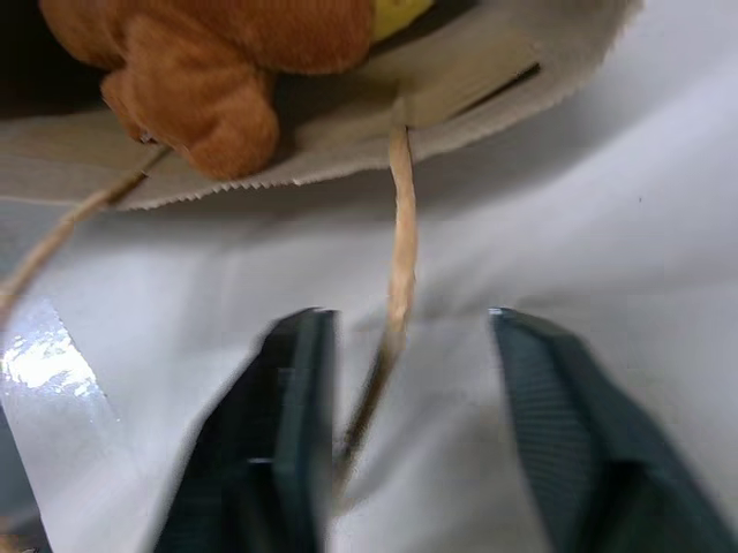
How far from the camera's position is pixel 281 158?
131mm

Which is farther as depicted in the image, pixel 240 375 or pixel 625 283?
pixel 625 283

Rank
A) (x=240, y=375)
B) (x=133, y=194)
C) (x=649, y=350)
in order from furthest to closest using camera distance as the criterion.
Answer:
(x=133, y=194) > (x=649, y=350) > (x=240, y=375)

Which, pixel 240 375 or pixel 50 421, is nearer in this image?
pixel 240 375

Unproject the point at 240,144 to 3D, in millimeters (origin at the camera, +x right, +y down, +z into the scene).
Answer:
(-32, -35, 118)

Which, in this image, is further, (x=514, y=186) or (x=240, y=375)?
(x=514, y=186)

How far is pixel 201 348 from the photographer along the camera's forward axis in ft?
0.430

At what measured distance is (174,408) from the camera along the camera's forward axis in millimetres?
125

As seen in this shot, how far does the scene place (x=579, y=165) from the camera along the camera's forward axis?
12.8 cm

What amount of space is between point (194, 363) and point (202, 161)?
0.056 metres

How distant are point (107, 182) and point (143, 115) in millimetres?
36

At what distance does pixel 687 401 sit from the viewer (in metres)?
0.093

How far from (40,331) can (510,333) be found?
14.6cm

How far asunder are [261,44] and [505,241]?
8.1 cm

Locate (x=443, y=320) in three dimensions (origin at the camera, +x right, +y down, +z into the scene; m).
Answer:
(0.020, 0.011, 0.114)

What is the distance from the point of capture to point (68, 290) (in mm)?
152

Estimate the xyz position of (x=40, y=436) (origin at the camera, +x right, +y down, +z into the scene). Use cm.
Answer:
(-9.2, 4.5, 12.9)

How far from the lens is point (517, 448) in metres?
0.092

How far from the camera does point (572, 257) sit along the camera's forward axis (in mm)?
117

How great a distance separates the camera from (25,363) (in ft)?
0.467

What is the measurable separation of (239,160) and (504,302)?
78 millimetres

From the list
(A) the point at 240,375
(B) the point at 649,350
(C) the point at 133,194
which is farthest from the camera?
(C) the point at 133,194

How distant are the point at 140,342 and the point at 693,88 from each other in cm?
18.0
